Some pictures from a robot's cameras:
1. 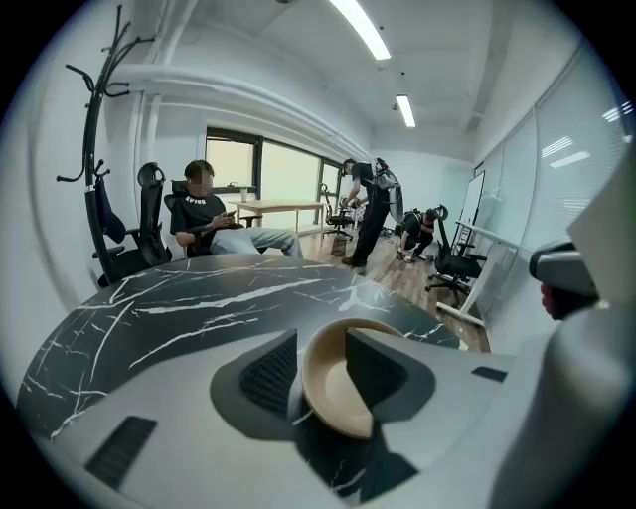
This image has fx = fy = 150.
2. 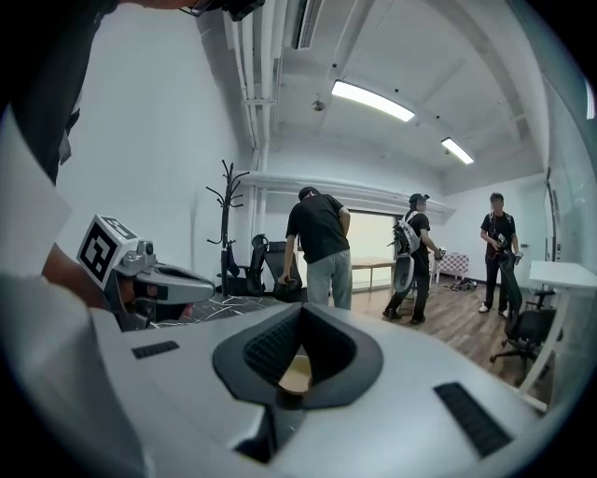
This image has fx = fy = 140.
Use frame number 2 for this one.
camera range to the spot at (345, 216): 3.8 feet.
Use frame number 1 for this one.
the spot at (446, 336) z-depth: 0.6 feet.
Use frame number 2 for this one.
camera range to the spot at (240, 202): 7.5 feet.
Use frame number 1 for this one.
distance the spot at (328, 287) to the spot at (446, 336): 0.8 feet.
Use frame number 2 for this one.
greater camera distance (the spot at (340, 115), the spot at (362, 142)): The spot at (362, 142).
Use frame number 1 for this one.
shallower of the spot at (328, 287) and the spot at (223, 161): The spot at (328, 287).
